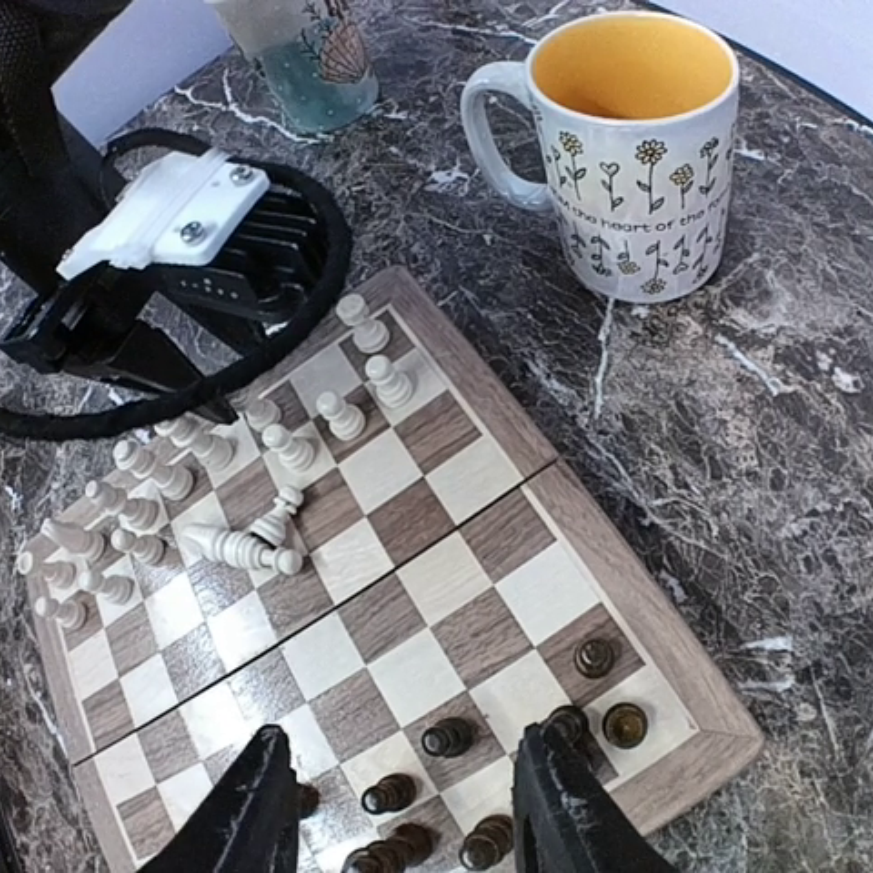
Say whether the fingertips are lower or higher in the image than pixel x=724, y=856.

higher

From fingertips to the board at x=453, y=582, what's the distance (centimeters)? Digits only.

15.2

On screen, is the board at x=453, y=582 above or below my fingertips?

above

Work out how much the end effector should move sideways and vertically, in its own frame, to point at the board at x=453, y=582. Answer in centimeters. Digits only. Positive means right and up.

[1.9, -7.0]

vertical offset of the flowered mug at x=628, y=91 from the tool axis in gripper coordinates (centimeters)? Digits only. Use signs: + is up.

12.7

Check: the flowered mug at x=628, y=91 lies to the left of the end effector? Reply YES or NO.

NO

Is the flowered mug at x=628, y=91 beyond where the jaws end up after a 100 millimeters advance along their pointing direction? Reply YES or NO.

YES

